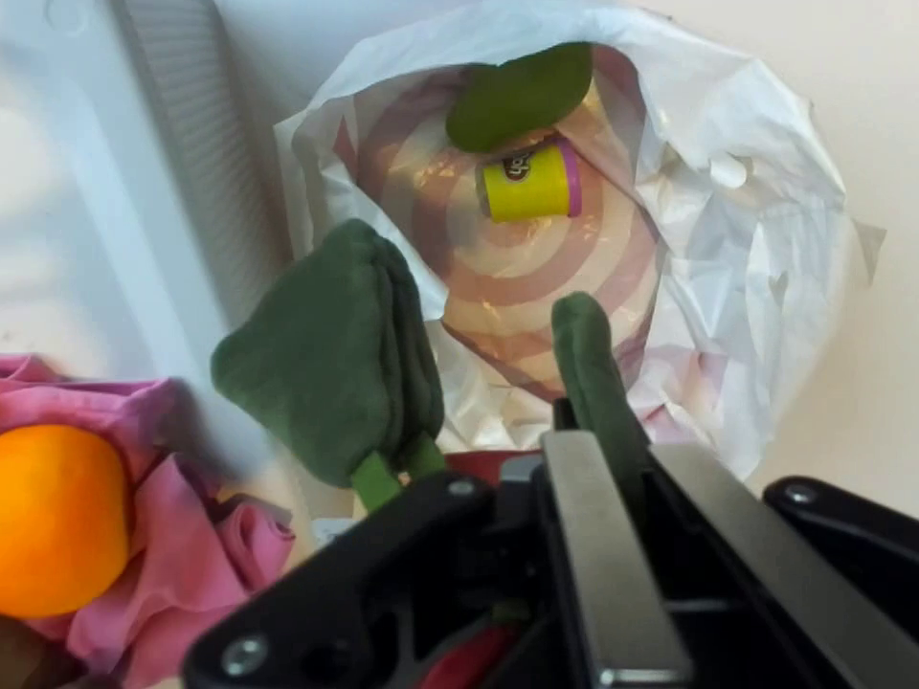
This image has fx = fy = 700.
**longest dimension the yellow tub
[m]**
About 0.062 metres

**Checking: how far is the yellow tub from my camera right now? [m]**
About 0.423 metres

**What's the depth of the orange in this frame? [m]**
About 0.260 metres

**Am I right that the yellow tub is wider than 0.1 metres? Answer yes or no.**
No

